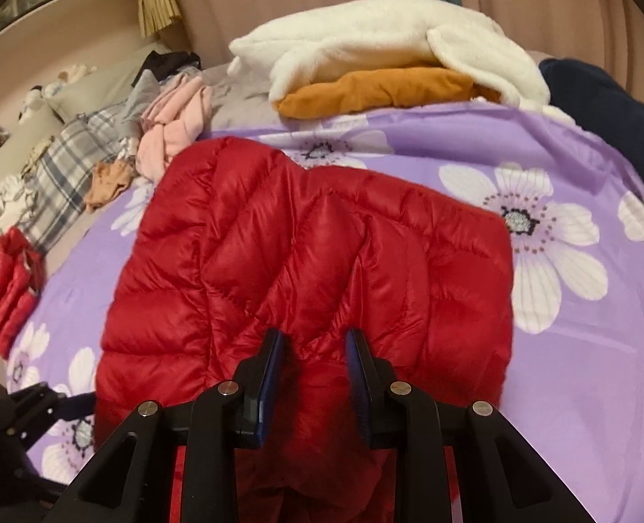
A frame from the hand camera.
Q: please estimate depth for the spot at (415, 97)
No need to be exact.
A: 307 mm
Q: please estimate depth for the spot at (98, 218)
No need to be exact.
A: 498 mm
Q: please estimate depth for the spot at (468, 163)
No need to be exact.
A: 310 mm
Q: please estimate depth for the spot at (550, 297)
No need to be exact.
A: 170 mm
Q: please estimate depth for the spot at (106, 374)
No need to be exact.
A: 130 mm
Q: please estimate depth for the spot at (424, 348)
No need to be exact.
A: 114 mm
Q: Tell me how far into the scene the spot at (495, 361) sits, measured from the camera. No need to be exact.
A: 116 mm
